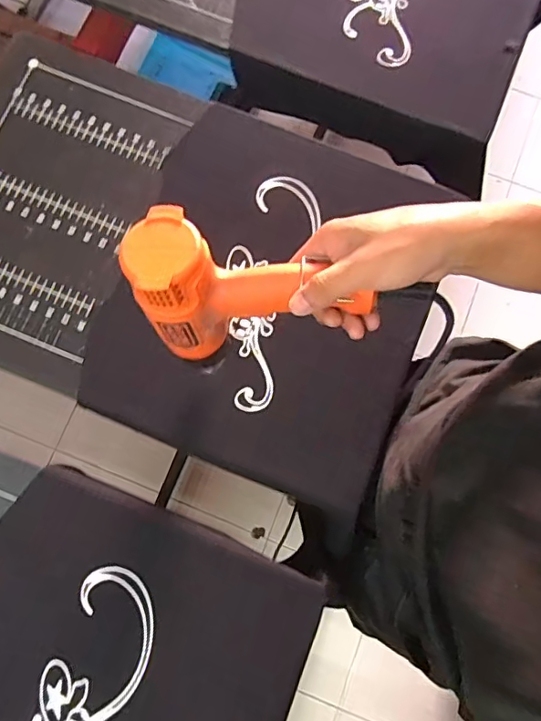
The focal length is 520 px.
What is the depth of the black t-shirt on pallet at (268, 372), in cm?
60.0
